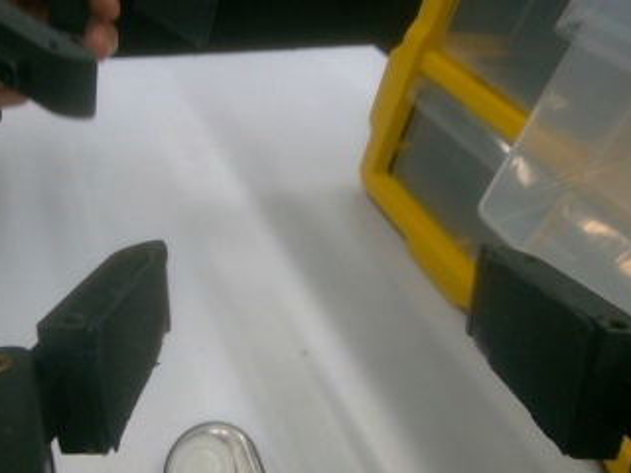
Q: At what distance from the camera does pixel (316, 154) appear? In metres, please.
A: Close to 0.376 m.
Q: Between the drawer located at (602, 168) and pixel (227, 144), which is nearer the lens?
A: That's the drawer located at (602, 168).
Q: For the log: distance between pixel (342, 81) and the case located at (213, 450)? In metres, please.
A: About 0.409 m, straight-line.
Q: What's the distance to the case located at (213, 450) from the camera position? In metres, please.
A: About 0.178 m from the camera.
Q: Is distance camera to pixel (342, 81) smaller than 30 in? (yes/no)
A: yes
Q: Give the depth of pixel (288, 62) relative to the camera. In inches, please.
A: 19.4 in, roughly.
